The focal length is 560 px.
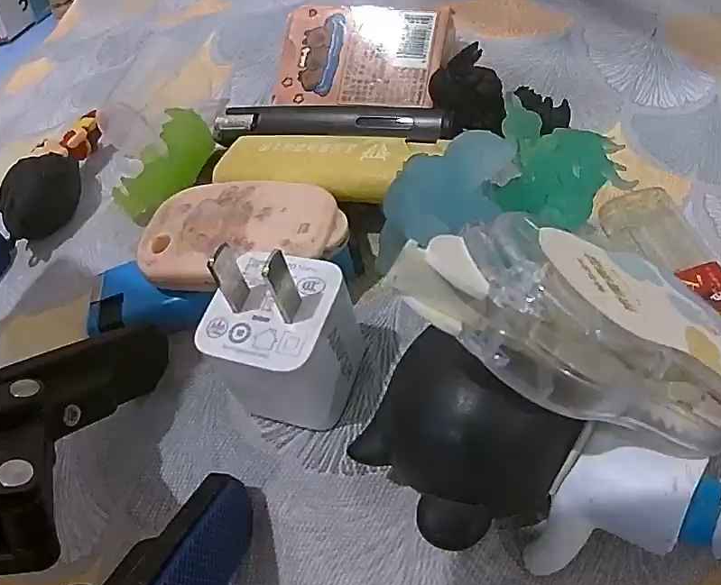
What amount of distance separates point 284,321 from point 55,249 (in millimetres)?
129

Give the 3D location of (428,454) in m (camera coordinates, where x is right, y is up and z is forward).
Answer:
(0.011, -0.027, 0.090)

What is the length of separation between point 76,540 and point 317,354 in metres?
0.082

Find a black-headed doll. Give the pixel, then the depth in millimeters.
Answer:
[478,430], 86 millimeters

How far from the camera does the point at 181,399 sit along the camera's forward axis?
13.5cm

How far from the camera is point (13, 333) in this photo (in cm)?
16.3

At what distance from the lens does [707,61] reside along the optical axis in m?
0.184

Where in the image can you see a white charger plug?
(280, 340)

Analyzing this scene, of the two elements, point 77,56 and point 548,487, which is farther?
point 77,56

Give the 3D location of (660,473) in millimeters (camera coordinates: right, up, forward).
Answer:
(50, -31, 80)

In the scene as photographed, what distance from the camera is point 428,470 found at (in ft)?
0.295

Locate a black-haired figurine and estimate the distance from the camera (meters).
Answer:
[41,191], 0.173 meters

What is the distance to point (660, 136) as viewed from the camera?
0.162 m

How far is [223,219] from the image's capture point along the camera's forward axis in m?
0.138

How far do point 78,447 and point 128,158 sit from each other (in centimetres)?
12.7

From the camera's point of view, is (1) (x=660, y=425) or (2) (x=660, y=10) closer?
(1) (x=660, y=425)

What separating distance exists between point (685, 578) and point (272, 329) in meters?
0.099

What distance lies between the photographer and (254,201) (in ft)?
0.458

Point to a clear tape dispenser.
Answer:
(596, 322)

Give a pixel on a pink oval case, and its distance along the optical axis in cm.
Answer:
[244,223], 13.6 cm

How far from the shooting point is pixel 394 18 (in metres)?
0.163
